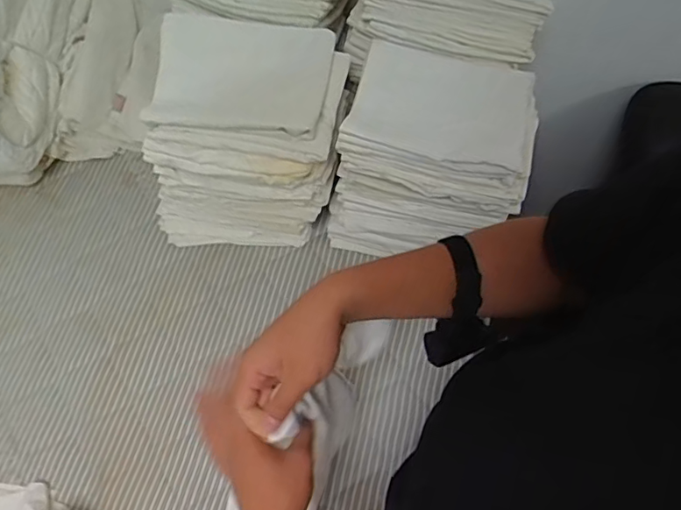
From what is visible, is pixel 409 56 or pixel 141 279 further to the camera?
pixel 141 279

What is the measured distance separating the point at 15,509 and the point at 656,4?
133.6 centimetres

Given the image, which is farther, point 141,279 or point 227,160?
point 141,279

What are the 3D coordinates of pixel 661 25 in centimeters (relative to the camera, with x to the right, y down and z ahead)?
(59.0, -42.2, 105.4)

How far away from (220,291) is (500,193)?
519 millimetres

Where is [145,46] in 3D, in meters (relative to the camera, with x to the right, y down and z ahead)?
(-0.400, -0.428, 1.138)

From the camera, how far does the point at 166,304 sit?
1016 millimetres

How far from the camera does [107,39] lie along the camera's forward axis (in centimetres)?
111.0

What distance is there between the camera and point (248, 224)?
1012mm

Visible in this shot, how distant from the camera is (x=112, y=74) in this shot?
1.10 metres

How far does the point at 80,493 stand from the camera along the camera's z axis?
86.8cm

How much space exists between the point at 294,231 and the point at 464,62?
391mm

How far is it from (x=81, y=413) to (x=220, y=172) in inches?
18.73

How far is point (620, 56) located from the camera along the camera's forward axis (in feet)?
3.64

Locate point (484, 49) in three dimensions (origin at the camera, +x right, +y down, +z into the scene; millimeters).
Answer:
(222, -318, 876)

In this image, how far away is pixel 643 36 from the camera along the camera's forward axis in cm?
107.2

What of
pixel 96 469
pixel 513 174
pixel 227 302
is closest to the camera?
pixel 513 174

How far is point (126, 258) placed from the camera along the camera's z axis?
1.05m

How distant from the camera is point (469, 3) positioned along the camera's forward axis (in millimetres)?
834

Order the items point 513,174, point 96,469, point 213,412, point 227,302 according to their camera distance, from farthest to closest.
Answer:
point 227,302 → point 96,469 → point 513,174 → point 213,412

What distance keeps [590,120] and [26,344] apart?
4.104ft

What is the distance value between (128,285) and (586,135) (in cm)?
106.3

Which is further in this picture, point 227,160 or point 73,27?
point 73,27
